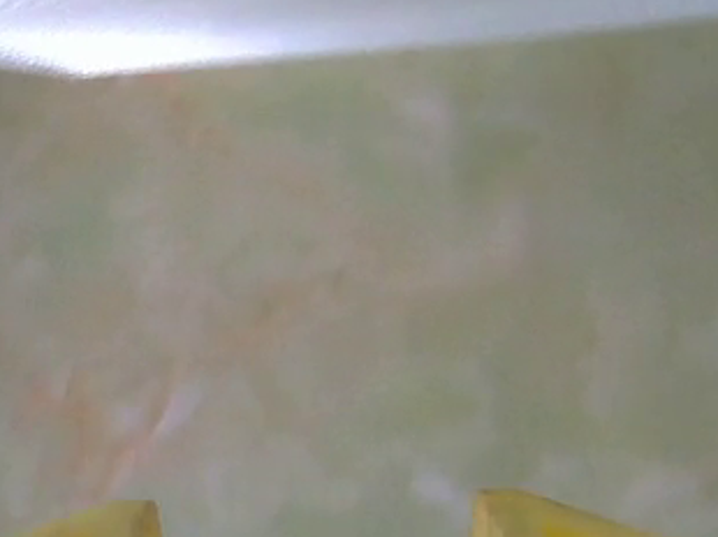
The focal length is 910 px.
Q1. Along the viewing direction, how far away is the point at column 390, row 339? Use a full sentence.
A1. The picture puts the point at column 390, row 339 at a depth of 155 mm.

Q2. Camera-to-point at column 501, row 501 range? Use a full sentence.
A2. The camera is separated from the point at column 501, row 501 by 90 mm.

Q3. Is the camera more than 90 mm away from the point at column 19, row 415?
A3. yes

